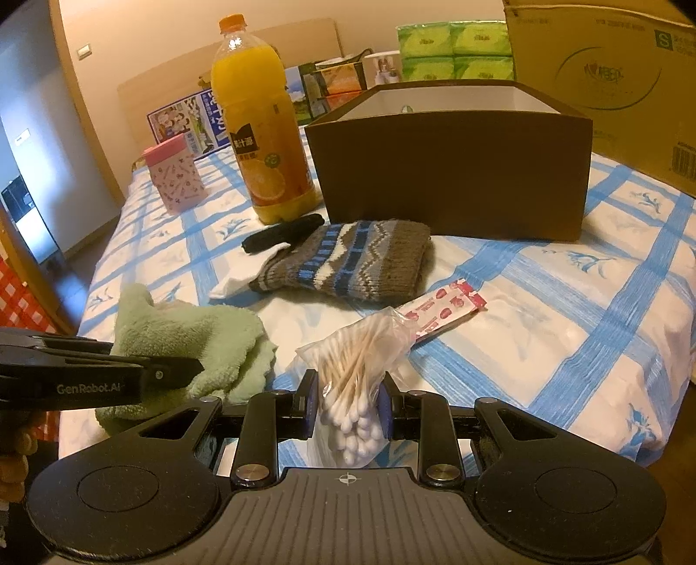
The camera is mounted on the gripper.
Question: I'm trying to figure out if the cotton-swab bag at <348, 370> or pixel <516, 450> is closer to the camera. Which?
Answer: Pixel <516, 450>.

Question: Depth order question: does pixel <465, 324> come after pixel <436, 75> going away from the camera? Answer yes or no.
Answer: No.

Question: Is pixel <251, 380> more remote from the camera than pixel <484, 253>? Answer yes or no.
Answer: No.

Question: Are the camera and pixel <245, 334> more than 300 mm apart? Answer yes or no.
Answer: No.

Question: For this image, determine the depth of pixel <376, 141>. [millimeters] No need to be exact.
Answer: Roughly 240 mm.

